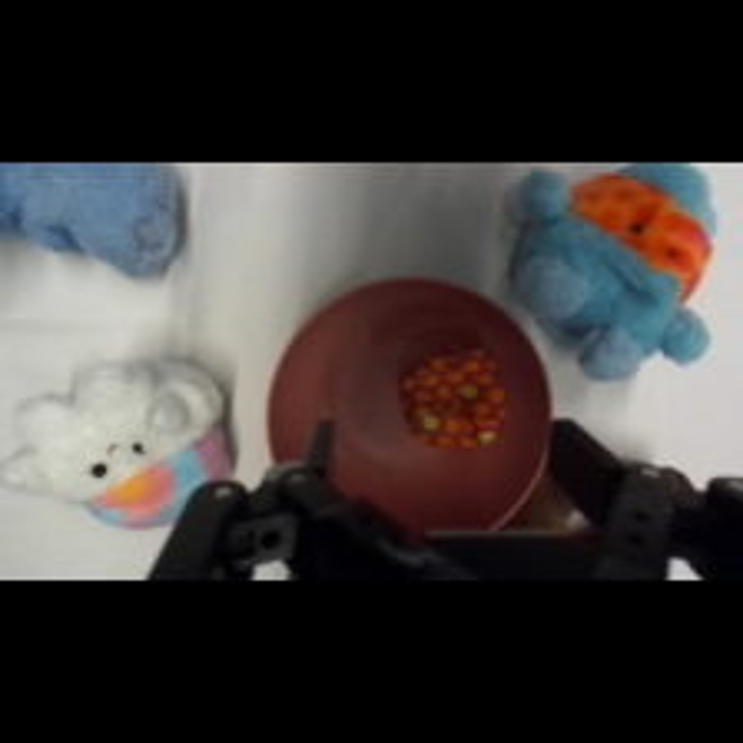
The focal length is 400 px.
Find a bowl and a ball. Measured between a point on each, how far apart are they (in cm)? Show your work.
Bowl: pixel (333, 373), depth: about 28.9 cm
Ball: pixel (456, 399), depth: about 29.2 cm
Difference in the image plane: about 9.1 cm
Depth difference = 29.2 - 28.9 = 0.3 cm
Distance = sqrt(difference in the image plane^2 + depth difference^2) = sqrt(9.1^2 + 0.3^2) = 9.1 cm
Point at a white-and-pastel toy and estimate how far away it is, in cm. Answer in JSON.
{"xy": [117, 439], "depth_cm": 25.0}
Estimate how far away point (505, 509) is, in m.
0.261
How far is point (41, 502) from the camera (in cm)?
30.5
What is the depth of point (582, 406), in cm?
31.5
